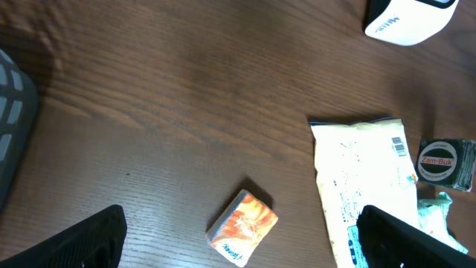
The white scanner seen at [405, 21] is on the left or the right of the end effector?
right
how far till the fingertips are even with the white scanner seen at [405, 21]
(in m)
0.262
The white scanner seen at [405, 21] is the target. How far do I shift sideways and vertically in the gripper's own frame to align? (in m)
0.208 to the right / 0.068 up
